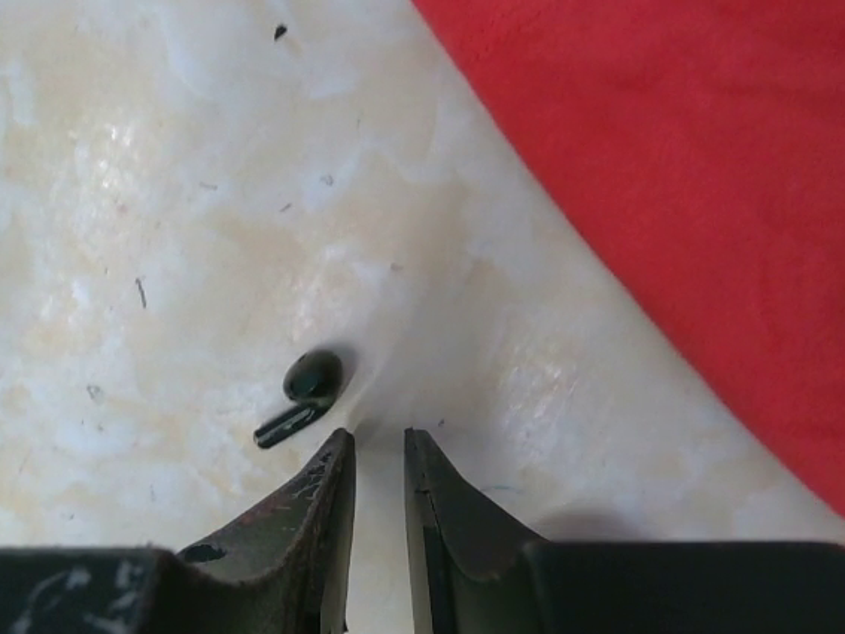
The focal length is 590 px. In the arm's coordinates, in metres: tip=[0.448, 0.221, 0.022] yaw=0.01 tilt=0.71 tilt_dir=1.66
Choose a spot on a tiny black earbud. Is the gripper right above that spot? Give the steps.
Tiny black earbud: pixel (315, 379)
Spot straight below the gripper: (382, 438)
Error right in the picture ≈ -0.016 m
Error up in the picture ≈ 0.017 m
Picture right, in the arm's axes = (cos(yaw), sin(yaw)) = (cos(0.01), sin(0.01)) = (1.000, 0.010)
Picture up, in the arm's axes = (-sin(yaw), cos(yaw)) = (-0.010, 1.000)
Move = error right × picture right + error up × picture up = -0.016 × (1.000, 0.010) + 0.017 × (-0.010, 1.000) = (-0.016, 0.017) m
New position = tip + move = (0.448, 0.221) + (-0.016, 0.017) = (0.432, 0.238) m
Length of the move = √((-0.016)² + 0.017²) = 0.023 m
Lined up (within 0.02 m)? 0.023 ≥ 0.02, so no
